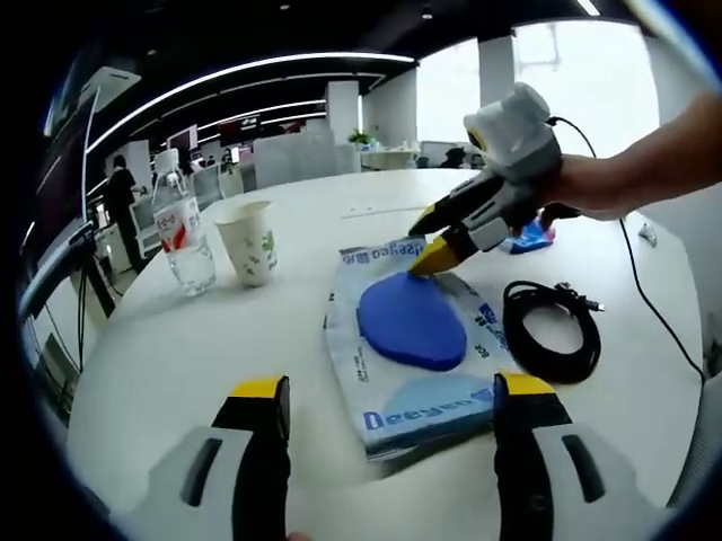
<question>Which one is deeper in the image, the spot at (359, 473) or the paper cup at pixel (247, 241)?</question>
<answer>The farther one is the paper cup at pixel (247, 241).</answer>
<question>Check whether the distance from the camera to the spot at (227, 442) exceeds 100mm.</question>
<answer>Nope.</answer>
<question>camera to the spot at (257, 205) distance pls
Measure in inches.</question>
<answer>Looks like 9.6in.</answer>
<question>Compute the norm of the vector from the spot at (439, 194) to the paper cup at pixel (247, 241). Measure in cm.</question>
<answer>48.7cm or so.</answer>
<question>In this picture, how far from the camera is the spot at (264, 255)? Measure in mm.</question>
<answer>It's 229mm away.</answer>
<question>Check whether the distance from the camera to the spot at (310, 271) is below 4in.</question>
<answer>Nope.</answer>
